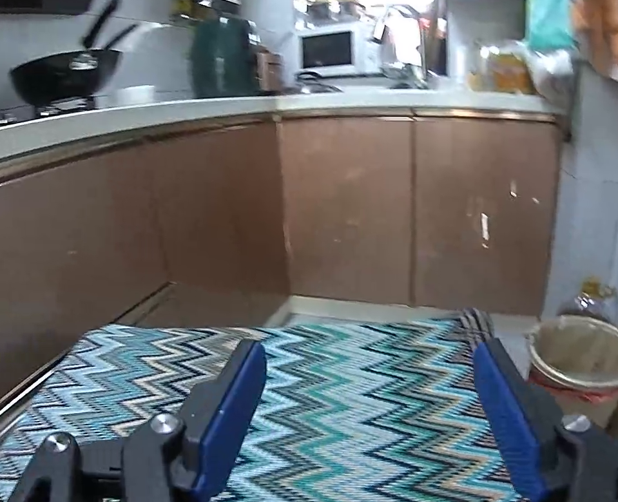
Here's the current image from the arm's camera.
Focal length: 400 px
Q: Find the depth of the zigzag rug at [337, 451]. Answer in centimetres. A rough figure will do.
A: 34 cm.
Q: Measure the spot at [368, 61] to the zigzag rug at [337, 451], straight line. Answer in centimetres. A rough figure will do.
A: 159 cm.
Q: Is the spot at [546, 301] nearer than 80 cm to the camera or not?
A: No.
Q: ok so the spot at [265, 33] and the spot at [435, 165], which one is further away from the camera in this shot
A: The spot at [265, 33].
